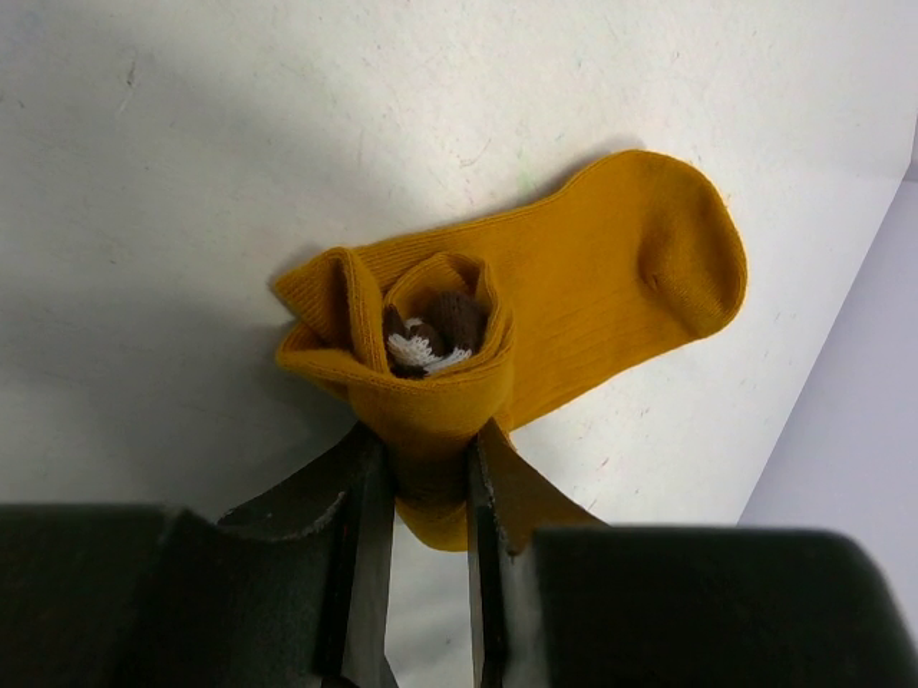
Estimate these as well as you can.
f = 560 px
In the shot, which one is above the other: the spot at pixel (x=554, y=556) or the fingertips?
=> the fingertips
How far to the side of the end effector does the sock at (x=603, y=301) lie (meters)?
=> 0.06 m right
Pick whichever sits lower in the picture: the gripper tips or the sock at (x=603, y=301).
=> the gripper tips
